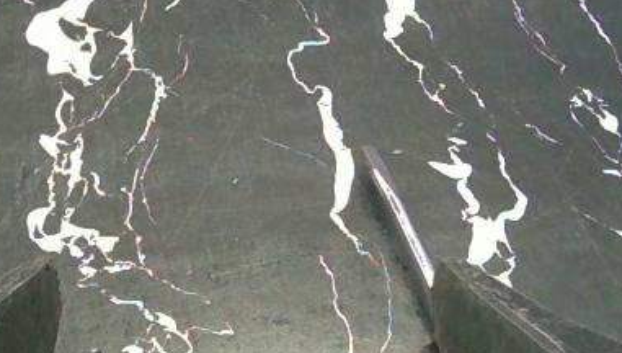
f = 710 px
the depth at the thin metal pin seen at (x=395, y=213)? -> 0.228 m
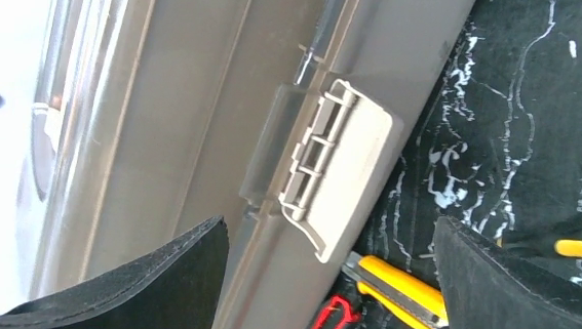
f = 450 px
the depth at the beige latch seen at (x=335, y=164)? -> 0.248 m
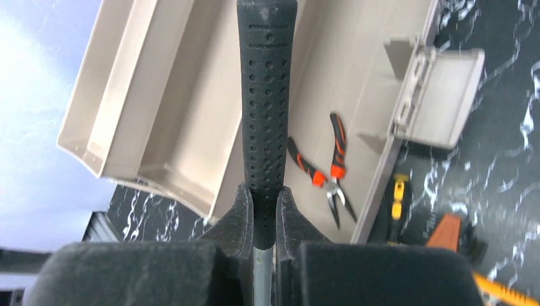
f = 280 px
the depth at the hammer seen at (x=266, y=122)? -> 0.105 m
